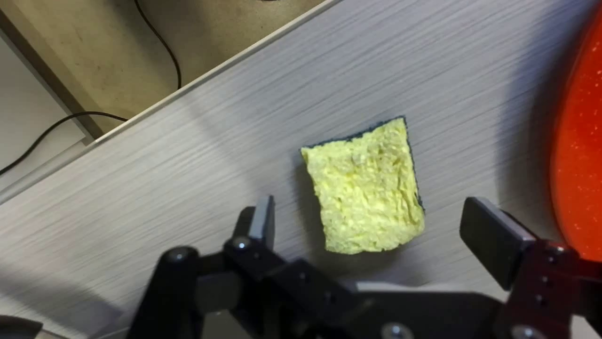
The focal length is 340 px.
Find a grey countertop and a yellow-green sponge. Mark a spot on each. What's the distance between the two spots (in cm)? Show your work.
Grey countertop: pixel (202, 156), depth ≈ 18.3 cm
Yellow-green sponge: pixel (364, 188), depth ≈ 17.4 cm
Offset in the image plane ≈ 8.6 cm
Depth offset = 18.3 − 17.4 = 0.9 cm
Distance = √(offset in the image plane² + depth offset²) = √(8.6² + 0.9²) = 8.6 cm
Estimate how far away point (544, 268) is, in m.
0.098
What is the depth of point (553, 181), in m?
0.167
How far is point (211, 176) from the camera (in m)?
0.188
